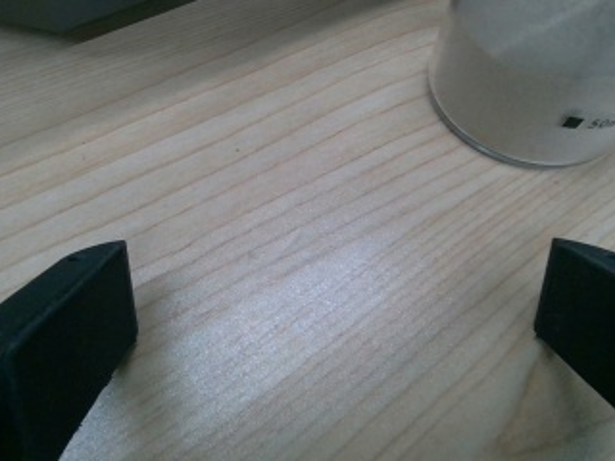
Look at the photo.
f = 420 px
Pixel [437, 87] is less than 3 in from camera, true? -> No.
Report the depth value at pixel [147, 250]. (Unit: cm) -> I'd say 13.4 cm.
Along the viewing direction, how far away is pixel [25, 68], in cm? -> 17.3 cm.
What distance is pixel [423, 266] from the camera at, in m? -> I'd estimate 0.135 m.
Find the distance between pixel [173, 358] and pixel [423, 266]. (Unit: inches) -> I'd say 3.2 in.
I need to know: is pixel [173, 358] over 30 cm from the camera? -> No.
